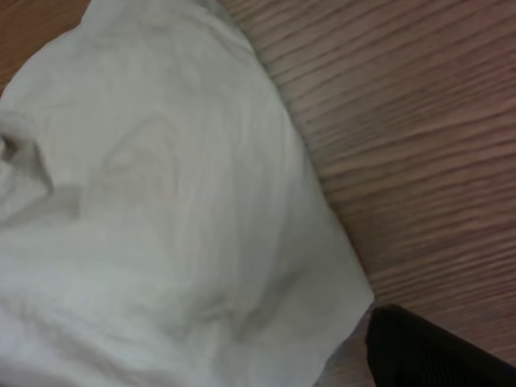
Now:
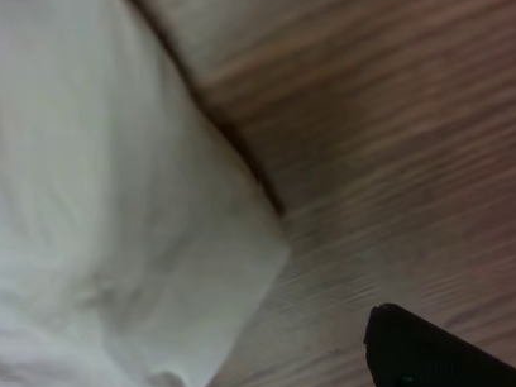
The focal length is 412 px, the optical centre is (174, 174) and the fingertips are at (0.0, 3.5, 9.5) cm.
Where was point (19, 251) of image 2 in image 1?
[162, 271]
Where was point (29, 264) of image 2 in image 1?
[167, 283]
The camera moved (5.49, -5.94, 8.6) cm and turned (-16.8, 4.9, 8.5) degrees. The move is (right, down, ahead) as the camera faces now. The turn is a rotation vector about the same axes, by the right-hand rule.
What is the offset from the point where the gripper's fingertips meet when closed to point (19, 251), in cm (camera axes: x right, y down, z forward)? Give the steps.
Same point in image 1: (162, 271)
Lens distortion: small
With the camera's turn undone = (162, 271) rotated by (16.8, -4.9, -8.5) degrees = (133, 152)
Shift in x = 133 - 19 = 114 px
Pixels from centre = 133 - 174 = -41 px
Depth = (focal length × move right - pixels from centre × move ahead) / shift = (412 × 5.49 - (-41) × 8.6) / 114 = (2261.88 - (-352.6)) / 114 = 2614.48 / 114 = 22.9 cm
Right of the camera = (x - centre x) × depth / focal length = (19 - 174) × 22.9 / 412 = -8.6 cm
Down from the camera = (y - centre y) × depth / focal length = (251 - 174) × 22.9 / 412 = 4.3 cm
Offset = (right, down, depth) - fingertips = (-8.6, 4.3, 22.9) - (0.0, 3.5, 9.5) = (-8.6, 0.8, 13.4) cm
Is that point where the fingertips would close? no
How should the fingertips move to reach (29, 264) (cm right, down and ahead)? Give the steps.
Same point in image 1: (167, 283)
Lens distortion: small
With the camera's turn undone = (167, 283) rotated by (16.8, -4.9, -8.5) degrees = (139, 163)
Shift in x = 139 - 29 = 110 px
Pixels from centre = 139 - 174 = -35 px
Depth = (focal length × move right - pixels from centre × move ahead) / shift = (412 × 5.49 - (-35) × 8.6) / 110 = (2261.88 - (-301)) / 110 = 2562.88 / 110 = 23.3 cm
Right of the camera = (x - centre x) × depth / focal length = (29 - 174) × 23.3 / 412 = -8.2 cm
Down from the camera = (y - centre y) × depth / focal length = (264 - 174) × 23.3 / 412 = 5.1 cm
Offset = (right, down, depth) - fingertips = (-8.2, 5.1, 23.3) - (0.0, 3.5, 9.5) = (-8.2, 1.6, 13.8) cm
Is that point where the fingertips would close? no
